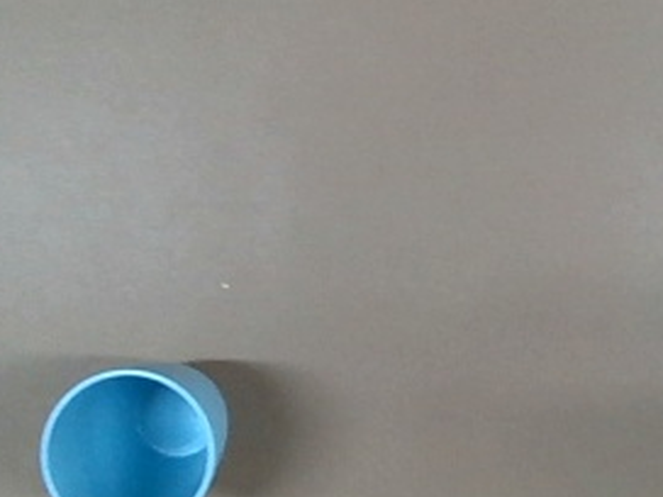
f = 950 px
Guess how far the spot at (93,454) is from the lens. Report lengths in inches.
19.5 inches

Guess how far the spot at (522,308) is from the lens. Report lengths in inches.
21.2 inches

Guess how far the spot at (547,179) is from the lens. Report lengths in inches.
21.1 inches

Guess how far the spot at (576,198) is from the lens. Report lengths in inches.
21.1 inches

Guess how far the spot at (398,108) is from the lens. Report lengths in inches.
21.3 inches

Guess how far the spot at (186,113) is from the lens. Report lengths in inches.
21.6 inches

